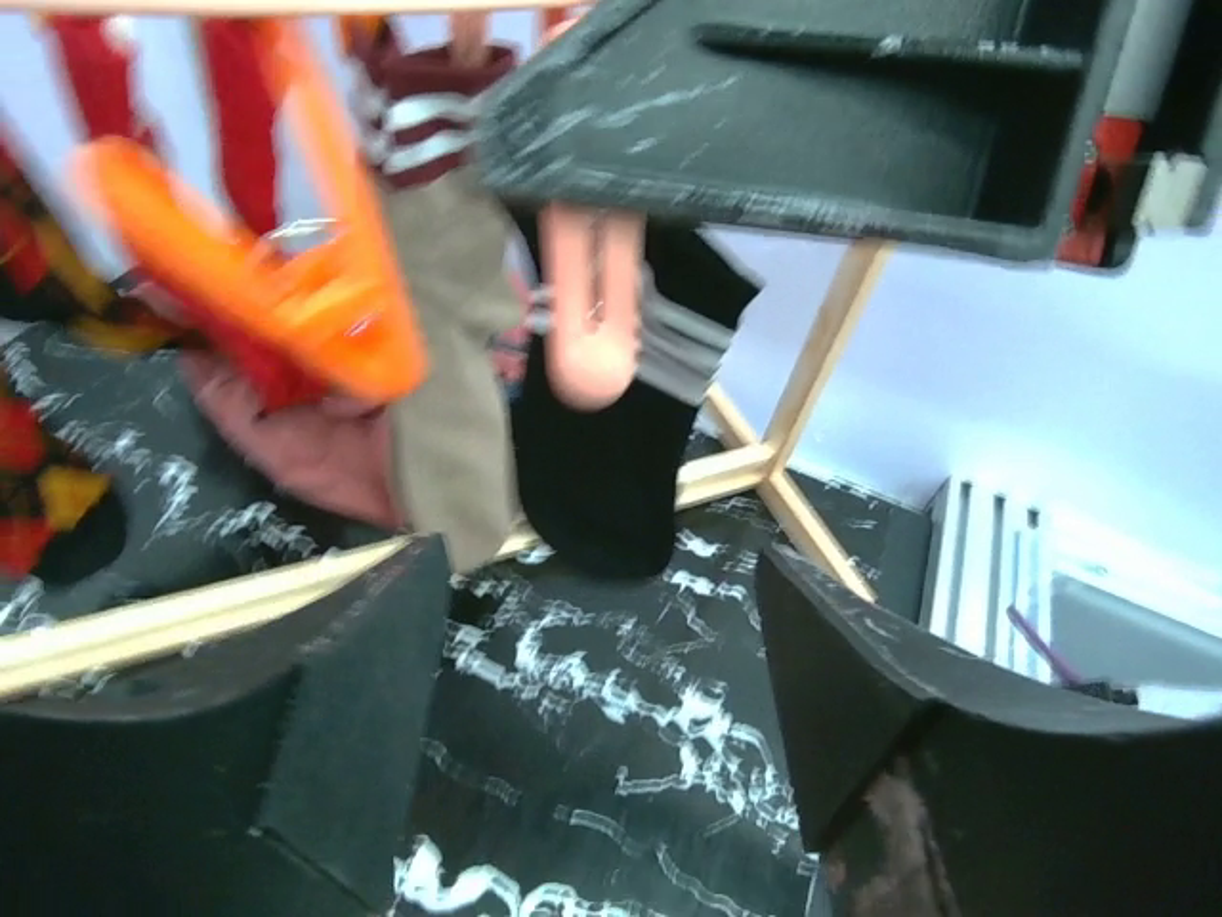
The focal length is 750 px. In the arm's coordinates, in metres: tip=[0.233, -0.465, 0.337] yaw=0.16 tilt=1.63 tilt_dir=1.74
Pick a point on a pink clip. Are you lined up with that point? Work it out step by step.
Pink clip: at (583, 308)
Spot straight below the gripper: below the image
Offset right in the image ≈ -0.011 m
Offset up in the image ≈ 0.011 m
Image right, in the arm's axes = (cos(yaw), sin(yaw)) = (cos(0.16), sin(0.16)) = (0.987, 0.159)
Image up, in the arm's axes = (-sin(yaw), cos(yaw)) = (-0.159, 0.987)
Move = offset right * image right + offset up * image up = -0.011 * (0.987, 0.159) + 0.011 * (-0.159, 0.987) = (-0.013, 0.009) m
Target = tip + move = (0.233, -0.465) + (-0.013, 0.009) = (0.220, -0.456) m
Distance to move = sqrt((-0.013)^2 + 0.009^2) = 0.016 m
Lined up (within 0.02 m)? 0.016 < 0.02, so yes
